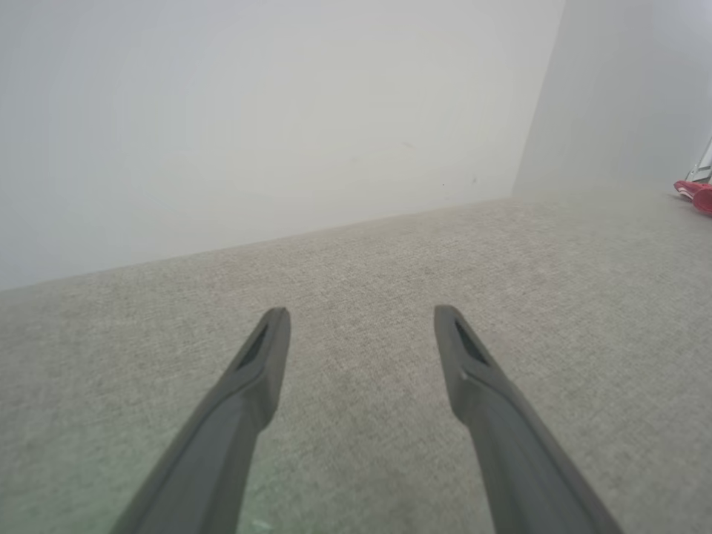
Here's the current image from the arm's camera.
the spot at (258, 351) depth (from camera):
0.09 m
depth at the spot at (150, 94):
0.30 m
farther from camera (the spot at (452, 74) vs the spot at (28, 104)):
the spot at (452, 74)
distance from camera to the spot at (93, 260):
0.33 m
